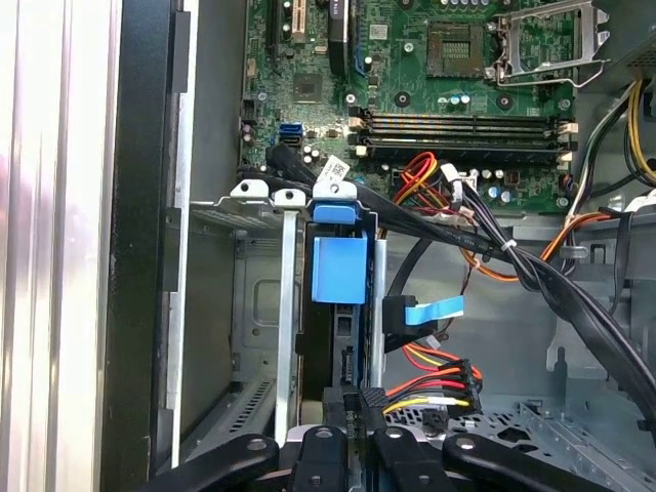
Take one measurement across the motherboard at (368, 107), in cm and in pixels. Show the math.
Actual size ≈ 24.5 cm
Endpoints: (242, 107), (573, 107)
Size in pixels = 573 - 242 = 331 px
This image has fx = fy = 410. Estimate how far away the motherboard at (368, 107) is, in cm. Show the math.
Distance = focal length · actual size / size in pixels = 410 · 24.5 / 331 = 30.3 cm
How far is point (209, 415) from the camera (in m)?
0.24
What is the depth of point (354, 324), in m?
0.17
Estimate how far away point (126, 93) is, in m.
0.15
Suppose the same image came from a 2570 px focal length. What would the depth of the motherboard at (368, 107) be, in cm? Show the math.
Distance = focal length · actual size / size in pixels = 2570 · 24.5 / 331 = 190.2 cm
